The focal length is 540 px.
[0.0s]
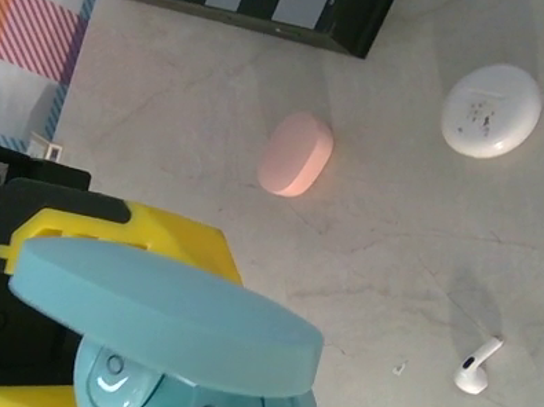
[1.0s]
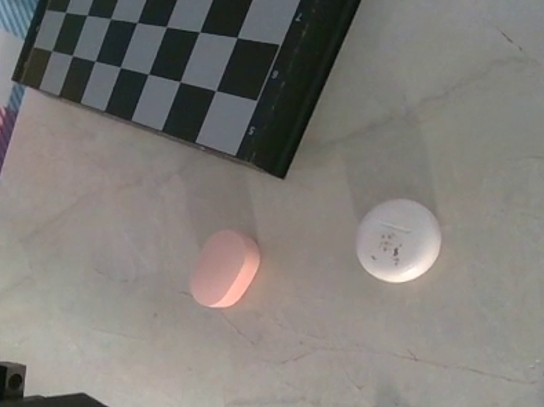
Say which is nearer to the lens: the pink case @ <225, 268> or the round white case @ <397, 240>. The round white case.
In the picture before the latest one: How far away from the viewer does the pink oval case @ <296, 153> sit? 0.369 m.
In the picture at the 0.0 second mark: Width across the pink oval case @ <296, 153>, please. 0.043 m.
